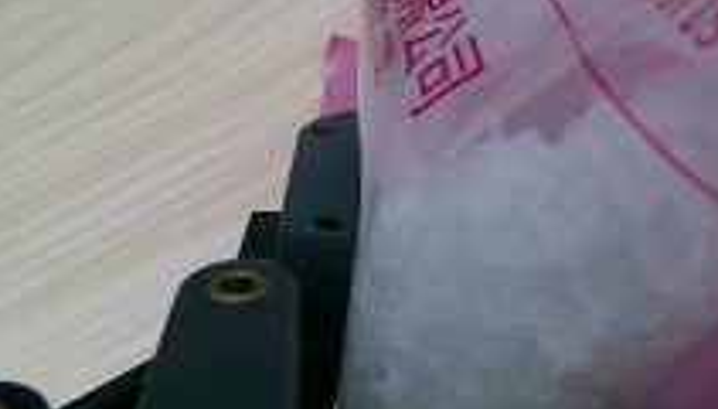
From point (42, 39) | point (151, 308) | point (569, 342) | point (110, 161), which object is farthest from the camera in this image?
point (42, 39)

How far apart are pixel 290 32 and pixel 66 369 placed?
0.334 feet

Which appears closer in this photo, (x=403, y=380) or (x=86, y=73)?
(x=403, y=380)

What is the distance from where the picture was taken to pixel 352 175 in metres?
0.098

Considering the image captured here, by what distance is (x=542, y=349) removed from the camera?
2.48 inches

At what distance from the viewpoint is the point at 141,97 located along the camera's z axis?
20.2cm

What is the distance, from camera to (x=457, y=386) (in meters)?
0.070

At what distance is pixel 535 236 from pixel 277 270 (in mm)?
31

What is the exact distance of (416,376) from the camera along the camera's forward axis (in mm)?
74

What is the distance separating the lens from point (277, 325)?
73 millimetres

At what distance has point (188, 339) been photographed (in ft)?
0.233

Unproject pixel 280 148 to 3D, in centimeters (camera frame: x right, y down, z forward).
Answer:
(-1.9, -1.4, 18.1)

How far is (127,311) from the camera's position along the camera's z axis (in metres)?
0.167

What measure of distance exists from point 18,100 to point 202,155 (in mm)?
66

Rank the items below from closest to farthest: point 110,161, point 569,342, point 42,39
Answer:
1. point 569,342
2. point 110,161
3. point 42,39

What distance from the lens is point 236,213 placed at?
0.174 meters

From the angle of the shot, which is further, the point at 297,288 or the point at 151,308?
the point at 151,308

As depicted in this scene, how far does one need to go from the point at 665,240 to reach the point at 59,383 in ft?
0.465

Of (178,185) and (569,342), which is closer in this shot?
(569,342)

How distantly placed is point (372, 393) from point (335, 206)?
0.081ft

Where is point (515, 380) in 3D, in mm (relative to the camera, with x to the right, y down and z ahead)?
(14, 15, 65)

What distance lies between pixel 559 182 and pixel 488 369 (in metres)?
0.018

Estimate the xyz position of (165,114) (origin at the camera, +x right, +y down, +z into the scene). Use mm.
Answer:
(-51, -24, 196)
